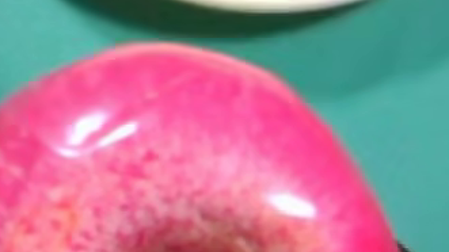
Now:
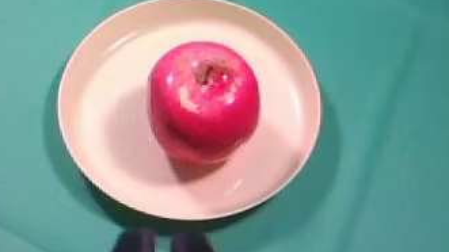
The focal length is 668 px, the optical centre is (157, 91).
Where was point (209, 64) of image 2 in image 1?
out of view
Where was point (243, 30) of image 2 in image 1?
out of view
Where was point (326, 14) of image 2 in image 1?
out of view
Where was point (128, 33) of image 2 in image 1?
out of view
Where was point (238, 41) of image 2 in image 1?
out of view
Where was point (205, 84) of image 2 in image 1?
out of view
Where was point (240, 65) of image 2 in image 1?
out of view
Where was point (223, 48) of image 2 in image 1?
out of view
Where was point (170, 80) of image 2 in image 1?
out of view
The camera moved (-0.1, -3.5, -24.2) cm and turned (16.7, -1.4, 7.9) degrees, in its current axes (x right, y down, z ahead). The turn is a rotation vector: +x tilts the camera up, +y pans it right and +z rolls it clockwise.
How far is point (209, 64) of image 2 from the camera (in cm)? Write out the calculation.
In image 1: out of view, so can't triangulate
Depth by eye ≈ 42.5 cm
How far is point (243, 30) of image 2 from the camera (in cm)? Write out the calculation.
In image 1: out of view, so can't triangulate
Depth by eye ≈ 51.9 cm
